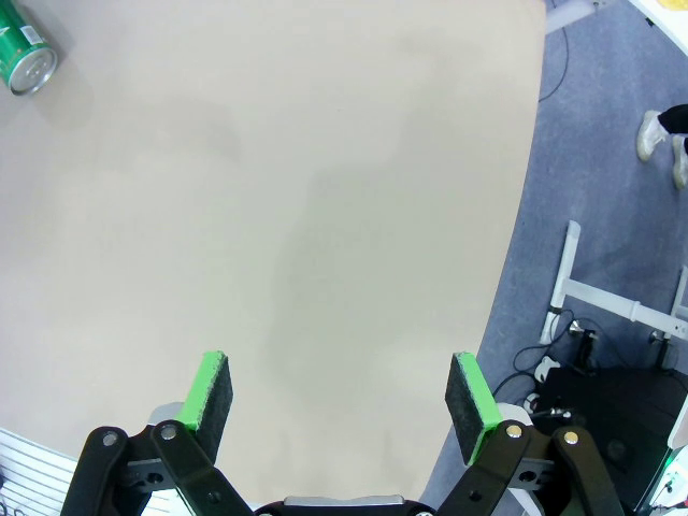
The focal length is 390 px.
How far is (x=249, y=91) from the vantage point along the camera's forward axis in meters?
0.297

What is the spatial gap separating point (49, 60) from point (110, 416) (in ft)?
1.130

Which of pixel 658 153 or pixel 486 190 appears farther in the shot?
pixel 658 153

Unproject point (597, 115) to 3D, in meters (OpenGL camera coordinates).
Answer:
(1.108, 0.668, -1.358)

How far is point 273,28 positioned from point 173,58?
92 millimetres

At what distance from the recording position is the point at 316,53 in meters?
0.301

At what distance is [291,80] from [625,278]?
1.873m

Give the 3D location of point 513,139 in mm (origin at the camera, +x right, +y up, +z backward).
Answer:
(168, 129, -350)

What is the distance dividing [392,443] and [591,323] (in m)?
1.566

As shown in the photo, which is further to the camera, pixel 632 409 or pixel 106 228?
pixel 632 409

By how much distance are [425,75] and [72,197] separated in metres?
0.340

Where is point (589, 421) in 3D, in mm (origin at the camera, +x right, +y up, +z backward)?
(889, -566, -1132)

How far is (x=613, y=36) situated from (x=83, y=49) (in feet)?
6.908

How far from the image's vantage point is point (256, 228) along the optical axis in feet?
1.041

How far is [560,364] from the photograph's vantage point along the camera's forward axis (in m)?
1.433

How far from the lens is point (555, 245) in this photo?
142.0 cm

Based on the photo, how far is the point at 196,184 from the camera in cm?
30.2

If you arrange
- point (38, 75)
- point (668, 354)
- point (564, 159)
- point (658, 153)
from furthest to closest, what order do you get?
point (668, 354), point (658, 153), point (564, 159), point (38, 75)

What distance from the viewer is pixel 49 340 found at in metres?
0.294

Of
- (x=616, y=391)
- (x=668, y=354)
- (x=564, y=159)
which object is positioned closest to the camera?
(x=616, y=391)

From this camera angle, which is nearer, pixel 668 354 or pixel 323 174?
pixel 323 174

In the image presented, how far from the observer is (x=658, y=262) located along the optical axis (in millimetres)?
1570

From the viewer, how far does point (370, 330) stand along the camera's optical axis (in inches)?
13.82
